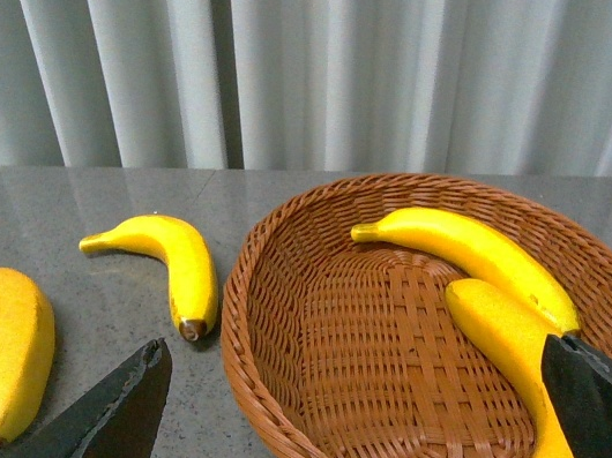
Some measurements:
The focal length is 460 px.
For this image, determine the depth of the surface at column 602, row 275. It's about 12.0 inches away.
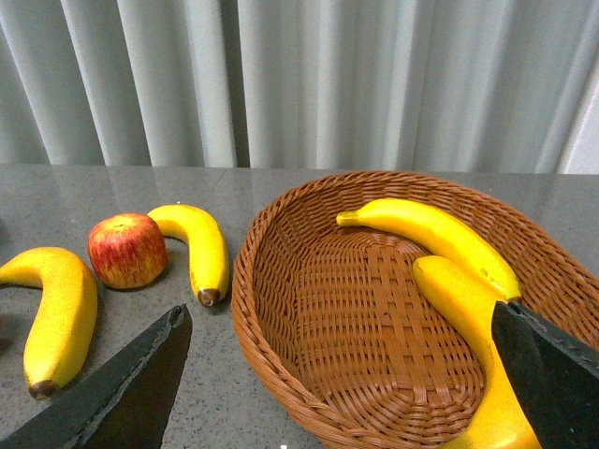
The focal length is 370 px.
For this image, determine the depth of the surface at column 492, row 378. It's about 9.1 inches away.
